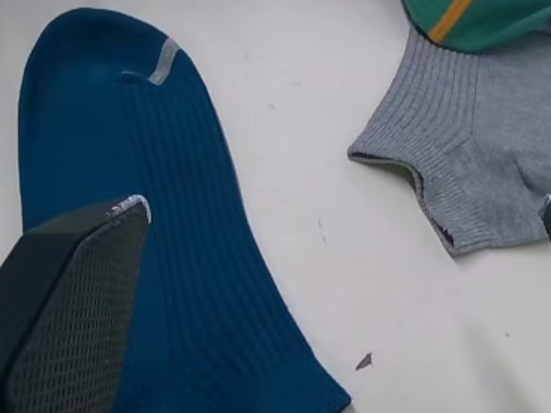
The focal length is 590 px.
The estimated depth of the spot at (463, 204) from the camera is 0.21m.
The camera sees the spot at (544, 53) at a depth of 0.26m.
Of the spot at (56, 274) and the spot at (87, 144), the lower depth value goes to the spot at (56, 274).
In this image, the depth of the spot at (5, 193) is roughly 0.23m.
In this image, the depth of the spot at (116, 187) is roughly 0.21m.
